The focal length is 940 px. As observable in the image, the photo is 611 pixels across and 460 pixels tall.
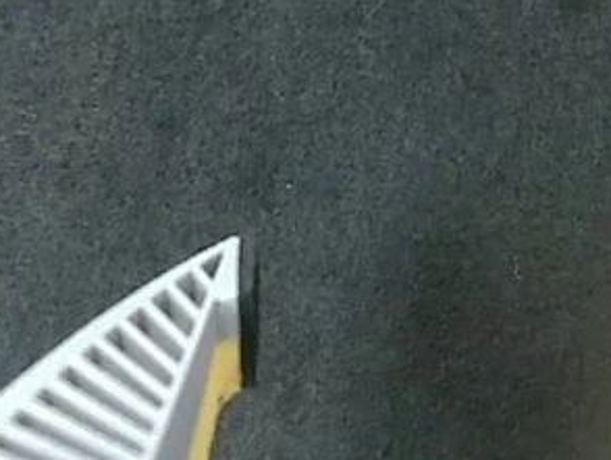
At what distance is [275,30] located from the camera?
7.03 inches

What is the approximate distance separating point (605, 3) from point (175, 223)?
93 millimetres

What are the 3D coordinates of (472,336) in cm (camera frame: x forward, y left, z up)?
(16.8, -3.0, -1.9)

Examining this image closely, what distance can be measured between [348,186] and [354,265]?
0.015 m

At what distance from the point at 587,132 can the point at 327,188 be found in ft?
0.164

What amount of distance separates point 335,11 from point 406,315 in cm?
6.0

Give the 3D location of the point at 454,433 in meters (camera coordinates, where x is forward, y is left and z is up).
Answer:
(0.165, -0.026, -0.035)

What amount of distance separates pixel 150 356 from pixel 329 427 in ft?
0.216

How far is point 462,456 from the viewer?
165 millimetres

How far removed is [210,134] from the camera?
0.574ft

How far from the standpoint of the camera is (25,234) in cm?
17.2

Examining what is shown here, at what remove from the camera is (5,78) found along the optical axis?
17.7 centimetres

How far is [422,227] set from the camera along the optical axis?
172 mm

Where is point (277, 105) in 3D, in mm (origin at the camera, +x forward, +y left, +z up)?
(176, 5, 24)

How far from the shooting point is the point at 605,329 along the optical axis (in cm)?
16.8

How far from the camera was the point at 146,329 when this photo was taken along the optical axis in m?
0.114

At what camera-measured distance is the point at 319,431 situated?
0.166 meters
